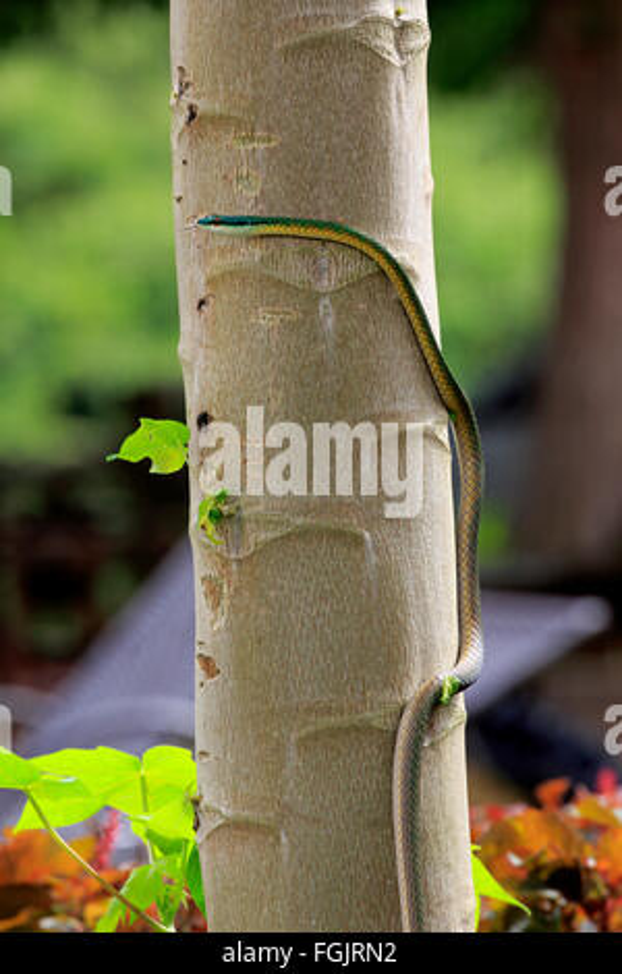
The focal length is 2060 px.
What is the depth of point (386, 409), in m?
0.963
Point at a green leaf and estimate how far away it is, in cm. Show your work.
Location: (86, 786)
Edge pixels: (25, 807), (139, 769)
Apparent span = √((139 − 25)² + (807 − 769)²) = 120 px
Actual span ≈ 6.2 cm
Distance from the camera = focal length × actual span ÷ apparent span = 2060 × 6.2 ÷ 120 = 106.4 cm
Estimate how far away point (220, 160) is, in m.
0.970
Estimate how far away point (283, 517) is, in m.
0.956
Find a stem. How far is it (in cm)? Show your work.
Location: (94, 871)
Edge pixels: (30, 800), (168, 931)
Apparent span = √((168 − 30)² + (931 − 800)²) = 190 px
Actual span ≈ 9.3 cm
Distance from the camera = focal length × actual span ÷ apparent span = 2060 × 9.3 ÷ 190 = 100.8 cm
